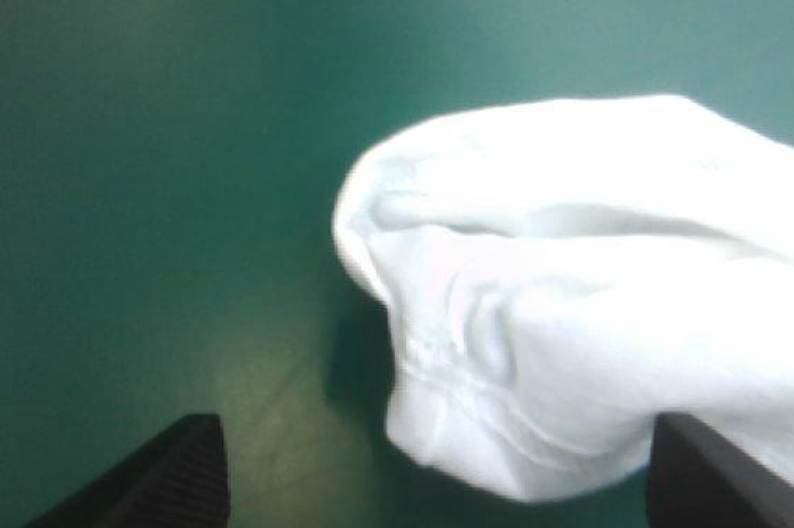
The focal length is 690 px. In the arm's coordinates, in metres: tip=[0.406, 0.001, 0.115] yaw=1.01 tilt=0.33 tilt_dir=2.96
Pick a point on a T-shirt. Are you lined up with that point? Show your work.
T-shirt: pixel (624, 330)
Where the gripper would land: (448, 453)
Offset right in the image ≈ 0.031 m
Offset up in the image ≈ 0.023 m
Image right, in the arm's axes = (cos(yaw), sin(yaw)) = (cos(1.01), sin(1.01)) = (0.532, 0.847)
Image up, in the arm's axes = (-sin(yaw), cos(yaw)) = (-0.847, 0.532)
Move = offset right × image right + offset up × image up = 0.031 × (0.532, 0.847) + 0.023 × (-0.847, 0.532) = (-0.003, 0.038) m
Target = tip + move = (0.406, 0.001) + (-0.003, 0.038) = (0.403, 0.039) m
Length of the move = √((-0.003)² + 0.038²) = 0.038 m
Lined up (within 0.02 m)? 0.038 ≥ 0.02, so no
